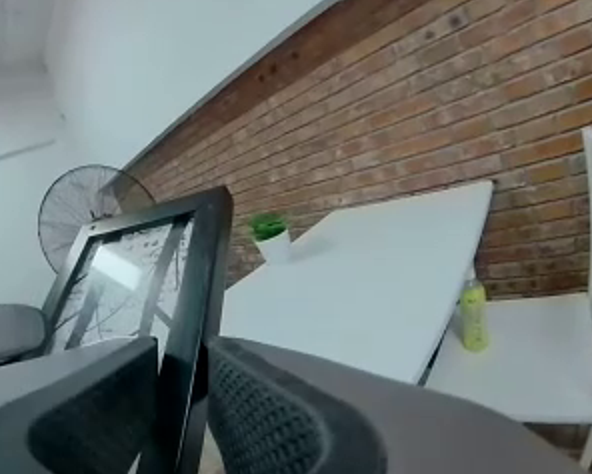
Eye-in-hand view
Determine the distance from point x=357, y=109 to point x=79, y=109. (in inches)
99.6 inches.

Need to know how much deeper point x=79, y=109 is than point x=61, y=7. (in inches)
23.2 inches.

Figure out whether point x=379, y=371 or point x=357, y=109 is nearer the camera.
Point x=379, y=371.

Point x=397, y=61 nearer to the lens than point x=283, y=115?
Yes.

